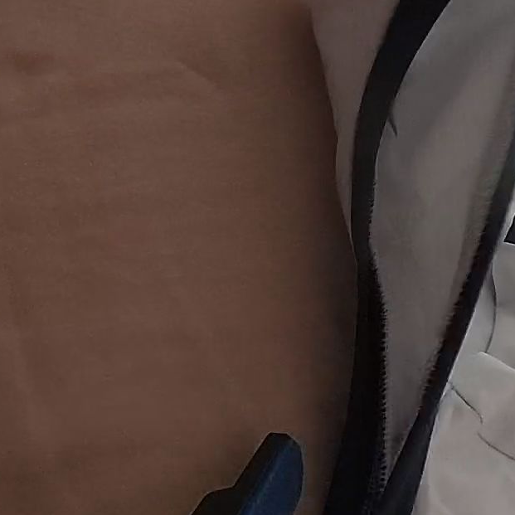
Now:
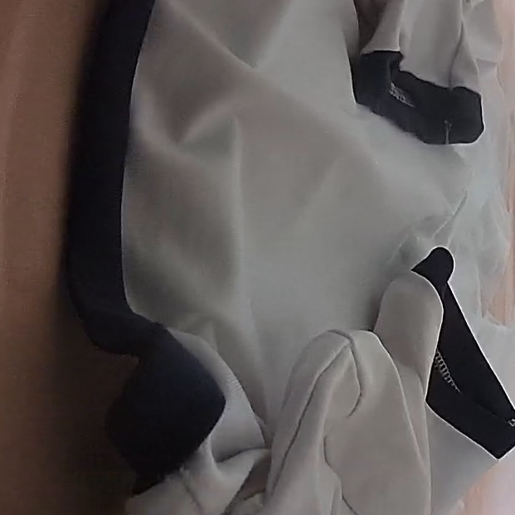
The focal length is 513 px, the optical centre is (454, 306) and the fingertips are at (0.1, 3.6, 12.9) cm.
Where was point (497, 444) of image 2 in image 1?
out of view
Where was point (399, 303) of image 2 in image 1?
[506, 272]
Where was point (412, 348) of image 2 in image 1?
out of view
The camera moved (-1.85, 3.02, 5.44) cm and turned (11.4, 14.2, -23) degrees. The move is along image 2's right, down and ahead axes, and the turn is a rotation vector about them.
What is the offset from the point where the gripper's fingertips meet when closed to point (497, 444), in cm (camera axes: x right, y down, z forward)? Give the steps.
Match in image 1: out of view, so can't triangulate
Depth ≈ 18.1 cm
Right of the camera ≈ 1.6 cm
Down from the camera ≈ 5.0 cm
From the fingertips = (right, down, depth) - fingertips = (1.6, 5.0, 18.1) - (0.1, 3.6, 12.9) = (1.5, 1.4, 5.2) cm
Would the fingertips close on that exact spot? no
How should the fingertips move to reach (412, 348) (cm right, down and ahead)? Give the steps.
Match in image 1: out of view, so can't triangulate
Depth ≈ 14.8 cm
Right of the camera = (x - centre x) × depth / focal length = (412 - 454) × 14.8 / 513 = -1.2 cm
Down from the camera = (y - centre y) × depth / focal length = (348 - 306) × 14.8 / 513 = 1.2 cm
From the fingertips = (right, down, depth) - fingertips = (-1.2, 1.2, 14.8) - (0.1, 3.6, 12.9) = (-1.3, -2.4, 1.9) cm
Would the fingertips close on that exact spot? no
